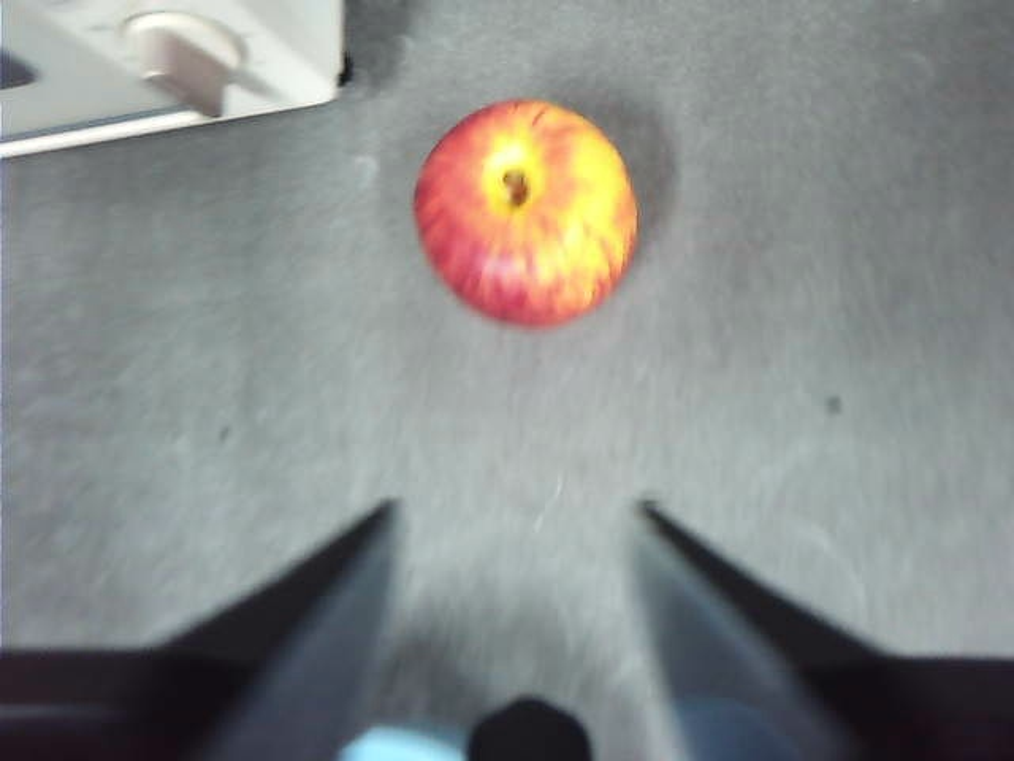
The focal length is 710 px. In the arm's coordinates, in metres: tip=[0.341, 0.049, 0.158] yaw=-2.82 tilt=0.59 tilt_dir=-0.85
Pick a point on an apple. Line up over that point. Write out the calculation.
Apple: pixel (526, 211)
Going straight down, the gripper lands at: (610, 510)
Error right in the image ~ -0.017 m
Error up in the image ~ 0.093 m
Image right, in the arm's axes = (cos(yaw), sin(yaw)) = (cos(-2.82), sin(-2.82)) = (-0.949, -0.316)
Image up, in the arm's axes = (-sin(yaw), cos(yaw)) = (0.316, -0.949)
Move = error right * image right + error up * image up = -0.017 * (-0.949, -0.316) + 0.093 * (0.316, -0.949) = (0.046, -0.083) m
Goal = tip + move = (0.341, 0.049) + (0.046, -0.083) = (0.387, -0.034) m
Distance to move = sqrt(0.046**2 + (-0.083)**2) = 0.095 m
Lined up before moving (within 0.02 m)? 0.095 >= 0.02, so no
